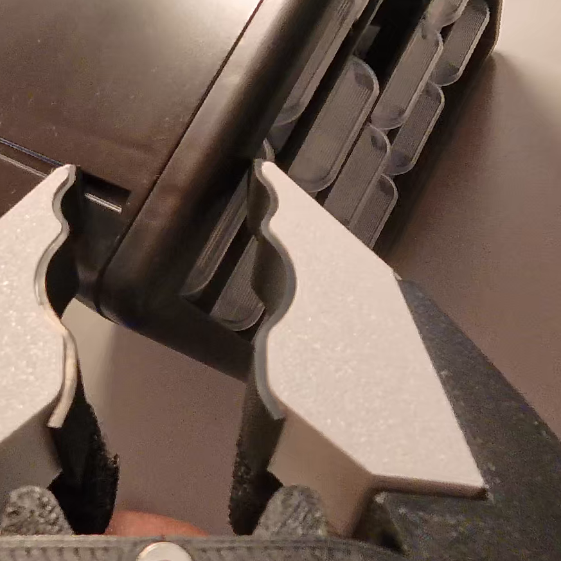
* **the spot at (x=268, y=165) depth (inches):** 5.1
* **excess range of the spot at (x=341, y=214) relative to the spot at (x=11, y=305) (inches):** 6.7
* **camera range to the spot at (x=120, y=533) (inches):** 12.7
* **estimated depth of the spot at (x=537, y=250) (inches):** 12.6
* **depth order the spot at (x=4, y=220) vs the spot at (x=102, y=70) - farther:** spot at (x=102, y=70)
